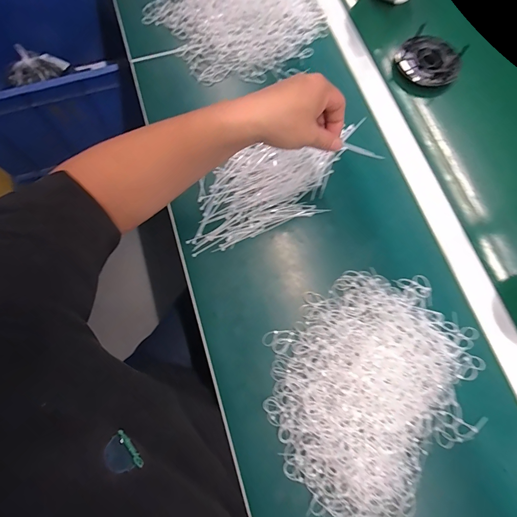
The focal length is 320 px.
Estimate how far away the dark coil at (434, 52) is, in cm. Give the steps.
Opposite edges: (398, 49), (457, 77)
True size ≈ 10.9 cm
Size in pixels = √((457 − 398)² + (77 − 49)²) = 65 px
Depth = focal length × true size ÷ size in pixels = 320 × 10.9 ÷ 65 = 53.7 cm
